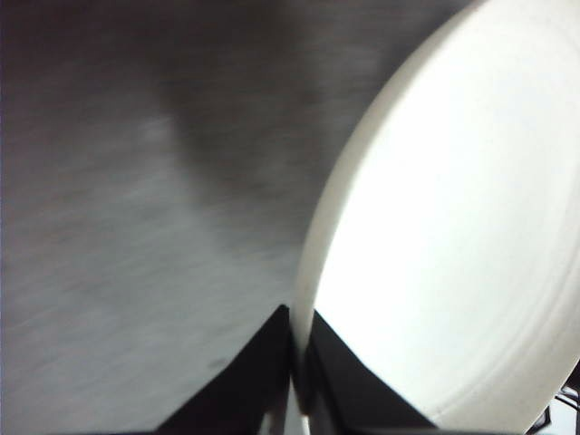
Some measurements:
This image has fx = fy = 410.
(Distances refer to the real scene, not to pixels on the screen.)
distance point column 359, row 136 and point column 331, row 390
Roughly is fine.
Answer:
Approx. 0.06m
Which sits closer to the camera, point column 364, row 14 or point column 55, row 50, in this frame?
Answer:
Point column 55, row 50
Is point column 541, row 362 nearer the camera than point column 46, row 152 is? Return a boolean.
Answer:
False
Camera-to-point column 331, row 390 range? Roughly is fine.
Answer:
Approx. 0.08m
How far off is point column 359, row 136 from whoever took this picture? Roughly is fine.
Answer:
Approx. 0.10m
how far away is point column 318, row 82 from the camera in this shot
Roughly is fine.
Answer:
Approx. 0.23m
